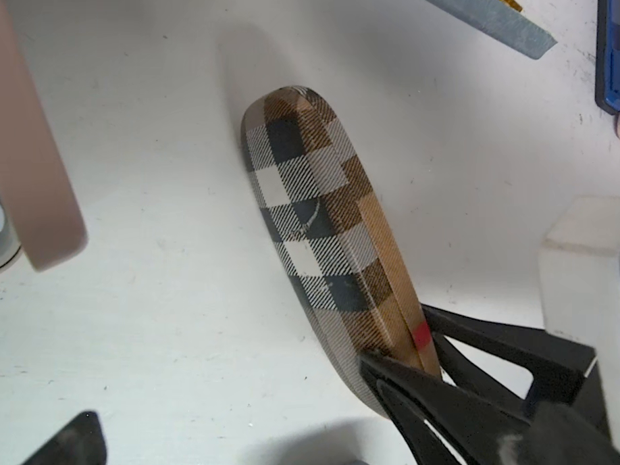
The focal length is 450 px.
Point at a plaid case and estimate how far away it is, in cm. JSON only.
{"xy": [323, 214], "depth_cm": 19.0}
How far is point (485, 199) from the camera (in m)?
0.322
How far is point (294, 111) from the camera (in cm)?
19.1
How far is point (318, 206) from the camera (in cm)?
19.0
